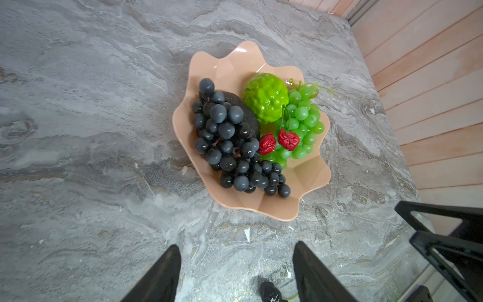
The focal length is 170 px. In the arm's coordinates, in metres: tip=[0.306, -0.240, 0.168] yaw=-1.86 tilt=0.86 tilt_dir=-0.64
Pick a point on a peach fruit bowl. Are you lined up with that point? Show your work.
Peach fruit bowl: at (229, 65)
Spot straight below the gripper: (192, 232)
Gap right in the image: about 0.031 m
Gap up in the image: about 0.227 m
Image right, in the arm's axes = (cos(yaw), sin(yaw)) = (cos(-1.86), sin(-1.86)) = (-0.285, -0.958)
Image up, in the arm's axes = (-sin(yaw), cos(yaw)) = (0.958, -0.285)
Move = gap right * image right + gap up * image up = 0.031 * (-0.285, -0.958) + 0.227 * (0.958, -0.285) = (0.209, -0.094) m
Goal = tip + move = (0.306, -0.240) + (0.209, -0.094) = (0.515, -0.334) m
Distance to move = sqrt(0.209^2 + (-0.094)^2) = 0.229 m
Lined up (within 0.02 m)? 0.229 >= 0.02, so no
